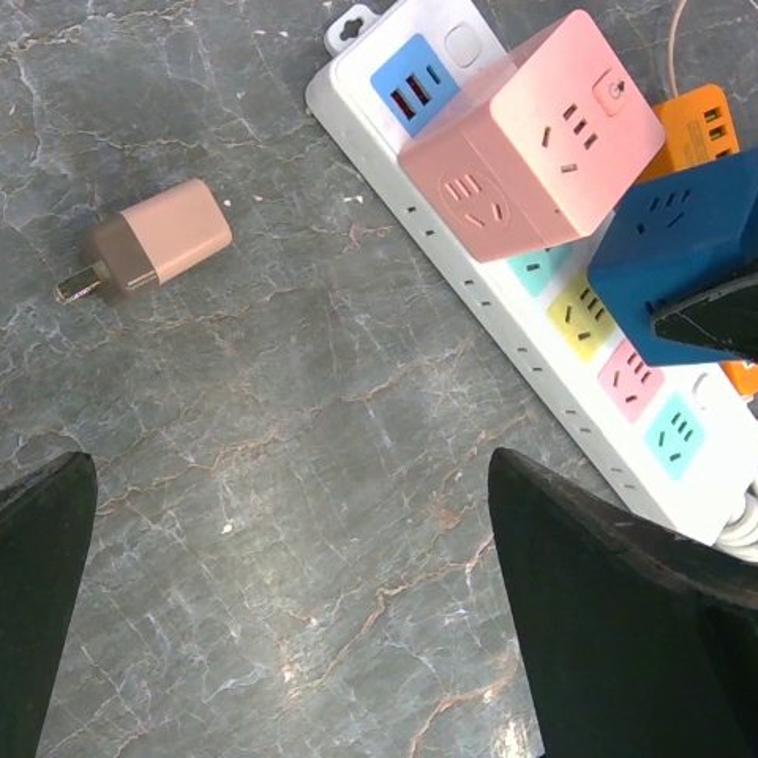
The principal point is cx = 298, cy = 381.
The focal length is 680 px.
Relative to the gripper's fingertips, what are the x, y and z of the white power strip? Camera axes x right, y up, z forward; units millimeters. -> [180, -3, 183]
